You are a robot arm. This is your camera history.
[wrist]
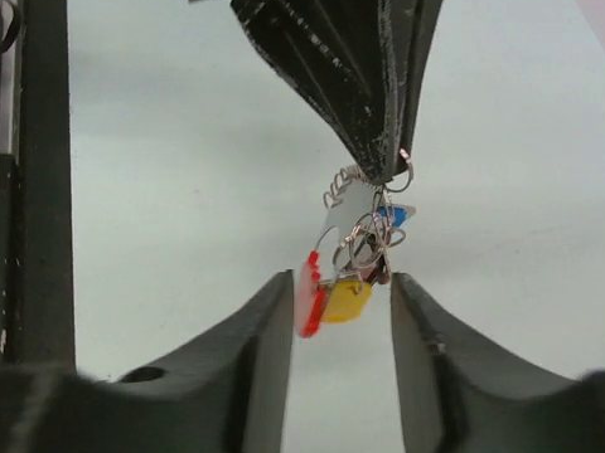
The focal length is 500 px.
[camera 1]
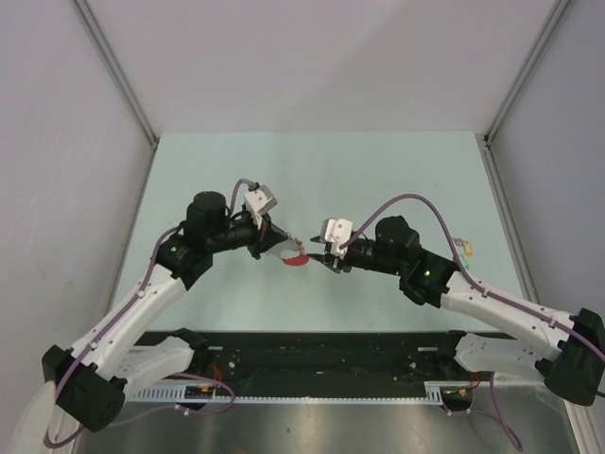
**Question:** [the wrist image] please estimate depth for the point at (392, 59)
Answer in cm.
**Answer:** 17.5 cm

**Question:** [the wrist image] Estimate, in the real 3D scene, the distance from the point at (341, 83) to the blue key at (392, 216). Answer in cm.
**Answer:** 6.3 cm

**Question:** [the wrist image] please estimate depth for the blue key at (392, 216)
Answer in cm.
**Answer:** 21.9 cm

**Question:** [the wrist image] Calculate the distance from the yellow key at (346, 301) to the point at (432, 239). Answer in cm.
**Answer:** 25.5 cm

